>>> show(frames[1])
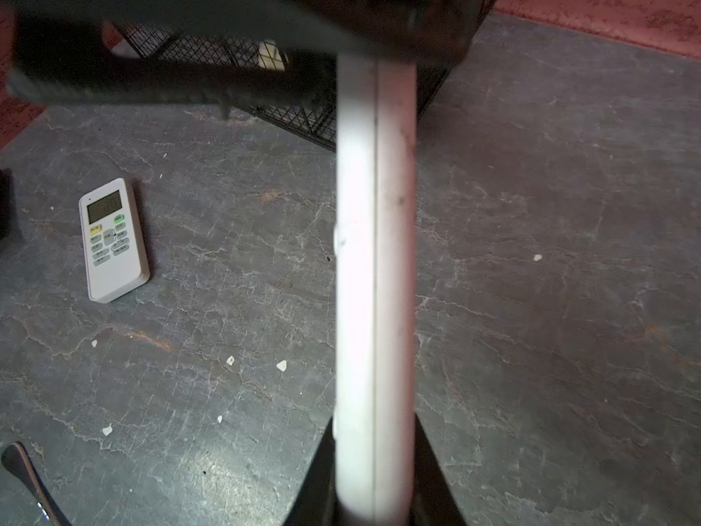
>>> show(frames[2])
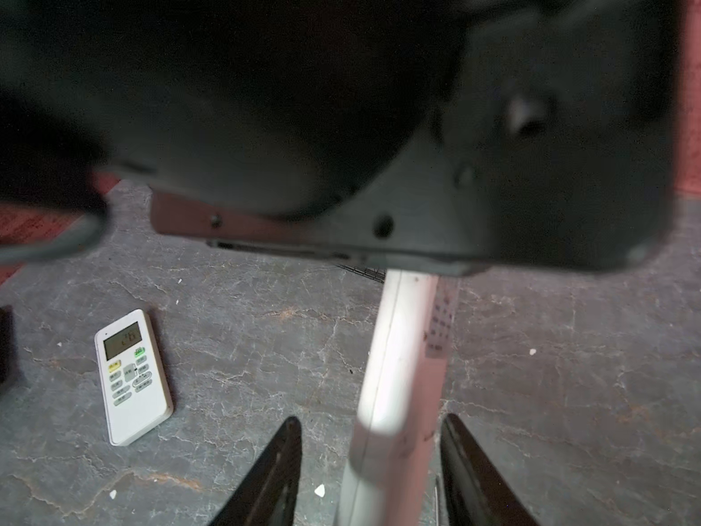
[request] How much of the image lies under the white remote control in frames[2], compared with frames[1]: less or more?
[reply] Less.
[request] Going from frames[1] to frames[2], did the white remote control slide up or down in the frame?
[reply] Down.
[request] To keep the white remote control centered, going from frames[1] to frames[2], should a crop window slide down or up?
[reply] Down.
